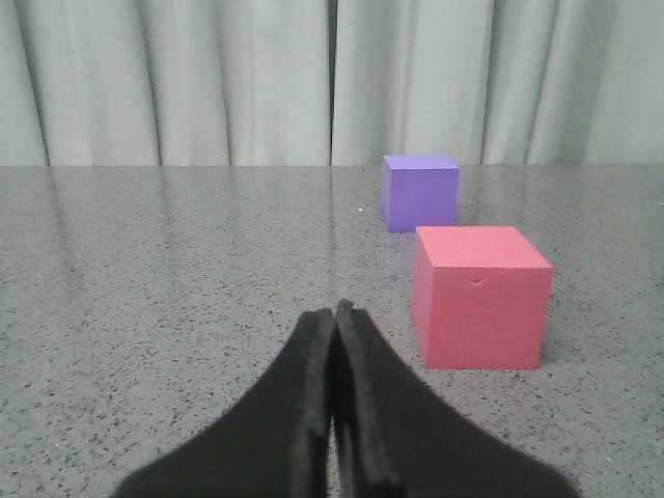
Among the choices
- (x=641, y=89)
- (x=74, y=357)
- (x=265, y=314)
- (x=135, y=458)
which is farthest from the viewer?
(x=641, y=89)

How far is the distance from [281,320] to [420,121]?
0.461 metres

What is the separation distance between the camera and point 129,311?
333 millimetres

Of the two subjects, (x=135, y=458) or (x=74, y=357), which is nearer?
(x=135, y=458)

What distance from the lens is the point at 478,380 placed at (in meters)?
0.264

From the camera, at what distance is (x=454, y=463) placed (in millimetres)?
61

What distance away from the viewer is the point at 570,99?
697 millimetres

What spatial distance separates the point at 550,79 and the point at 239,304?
54.7 cm

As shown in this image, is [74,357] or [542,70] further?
[542,70]

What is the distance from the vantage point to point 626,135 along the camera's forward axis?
2.371 ft

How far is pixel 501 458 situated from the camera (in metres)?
0.062

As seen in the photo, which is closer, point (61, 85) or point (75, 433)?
point (75, 433)

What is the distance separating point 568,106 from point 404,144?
8.91 inches

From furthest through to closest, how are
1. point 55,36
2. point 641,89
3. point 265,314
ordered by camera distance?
point 641,89 > point 55,36 > point 265,314

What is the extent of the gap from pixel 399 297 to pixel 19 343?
0.769 ft

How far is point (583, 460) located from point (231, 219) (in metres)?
0.369

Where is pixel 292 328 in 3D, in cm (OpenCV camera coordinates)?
(-2.5, 6.3, 31.3)

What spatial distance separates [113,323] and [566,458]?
0.259 metres

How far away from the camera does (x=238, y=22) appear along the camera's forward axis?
0.663 metres

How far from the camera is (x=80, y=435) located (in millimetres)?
229

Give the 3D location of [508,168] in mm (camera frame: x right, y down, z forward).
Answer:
(238, -78, 692)

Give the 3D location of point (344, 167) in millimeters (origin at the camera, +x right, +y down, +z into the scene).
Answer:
(17, -81, 703)

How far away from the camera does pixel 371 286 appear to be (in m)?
0.363
